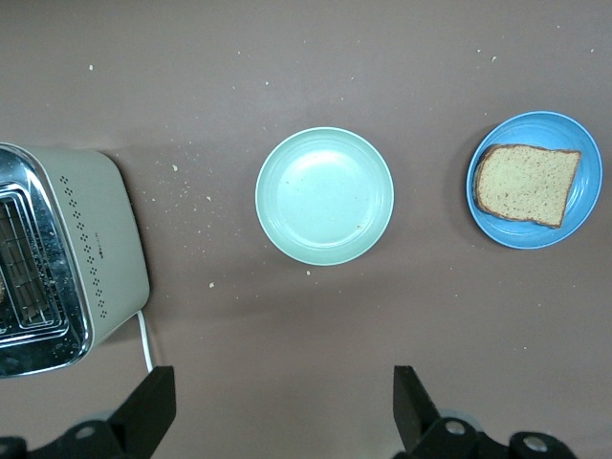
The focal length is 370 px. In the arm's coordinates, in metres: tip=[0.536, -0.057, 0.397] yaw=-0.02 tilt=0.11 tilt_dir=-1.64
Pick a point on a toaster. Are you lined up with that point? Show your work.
Toaster: at (75, 281)
Spot straight below the gripper: (303, 221)
Offset right in the picture ≈ -0.237 m
Offset up in the picture ≈ -0.029 m
Picture right, in the arm's axes = (cos(yaw), sin(yaw)) = (cos(-0.02), sin(-0.02)) = (1.000, -0.020)
Picture up, in the arm's axes = (-sin(yaw), cos(yaw)) = (0.020, 1.000)
Move = offset right × picture right + offset up × picture up = -0.237 × (1.000, -0.020) + (-0.029) × (0.020, 1.000) = (-0.238, -0.024) m
Goal = tip + move = (0.536, -0.057) + (-0.238, -0.024) = (0.298, -0.081) m
Length of the move = √((-0.238)² + (-0.024)²) = 0.239 m
Lined up (within 0.02 m)? 0.239 ≥ 0.02, so no
